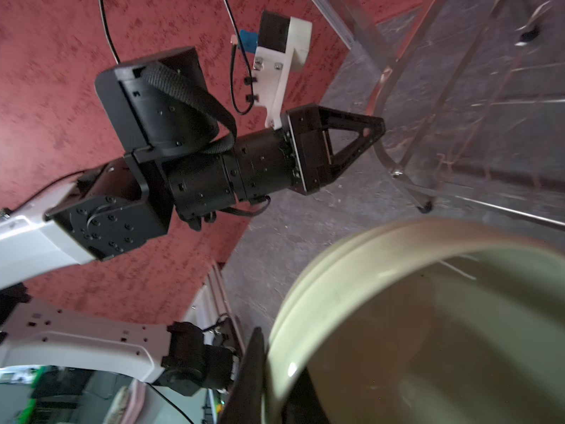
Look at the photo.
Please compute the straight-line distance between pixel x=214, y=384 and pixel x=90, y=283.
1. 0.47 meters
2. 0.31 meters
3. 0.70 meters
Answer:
1. 0.47 meters
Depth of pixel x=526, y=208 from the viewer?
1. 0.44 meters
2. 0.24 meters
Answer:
2. 0.24 meters
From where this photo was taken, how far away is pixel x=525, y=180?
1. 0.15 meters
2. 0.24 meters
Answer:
2. 0.24 meters
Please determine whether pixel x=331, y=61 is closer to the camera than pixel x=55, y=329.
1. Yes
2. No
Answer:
2. No
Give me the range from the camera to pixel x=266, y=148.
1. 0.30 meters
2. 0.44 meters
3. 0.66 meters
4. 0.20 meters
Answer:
4. 0.20 meters
